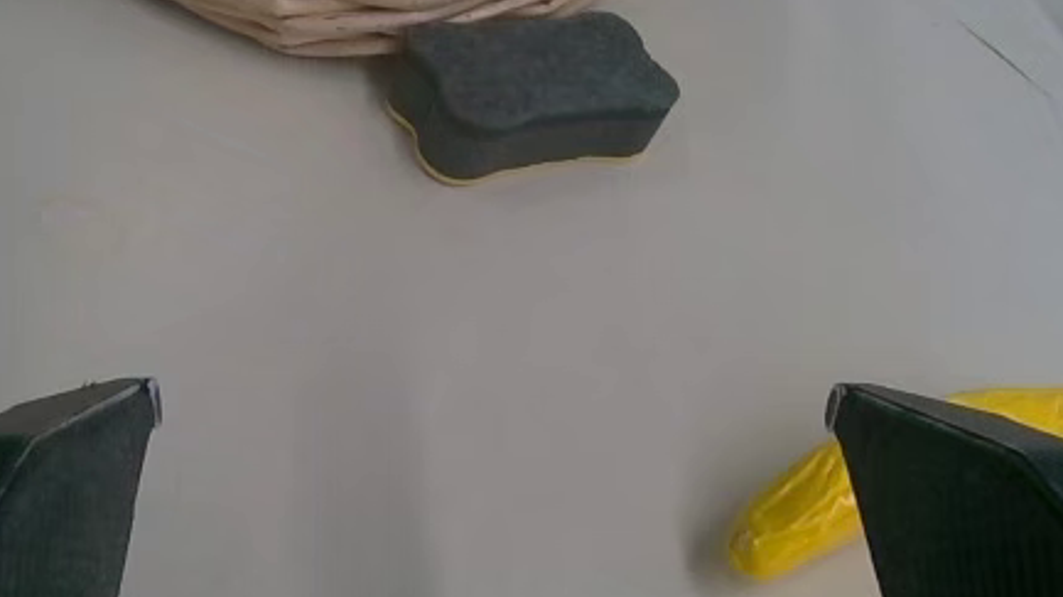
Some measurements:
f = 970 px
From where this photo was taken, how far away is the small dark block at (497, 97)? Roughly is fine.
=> 0.22 m
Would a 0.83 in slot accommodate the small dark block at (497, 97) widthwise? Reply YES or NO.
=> NO
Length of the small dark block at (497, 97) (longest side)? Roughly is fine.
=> 0.07 m
